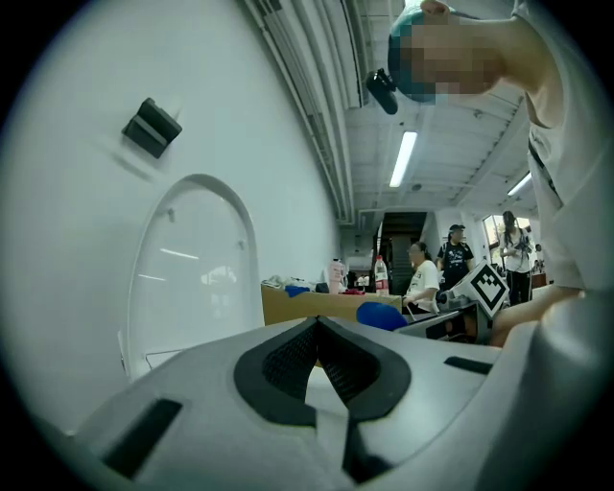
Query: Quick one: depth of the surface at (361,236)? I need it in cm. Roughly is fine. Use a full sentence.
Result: The distance between the lens and the surface at (361,236) is 397 centimeters.
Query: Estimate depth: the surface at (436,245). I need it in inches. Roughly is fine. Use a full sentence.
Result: Relative to the camera, the surface at (436,245) sits at a depth of 119 inches.
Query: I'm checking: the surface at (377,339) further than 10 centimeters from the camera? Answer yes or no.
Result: No.
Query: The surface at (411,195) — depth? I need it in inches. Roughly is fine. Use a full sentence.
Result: The depth of the surface at (411,195) is 117 inches.
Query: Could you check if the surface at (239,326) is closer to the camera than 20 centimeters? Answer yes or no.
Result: No.
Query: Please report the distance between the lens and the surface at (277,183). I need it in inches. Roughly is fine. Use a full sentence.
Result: Looking through the camera, the surface at (277,183) is about 43 inches away.
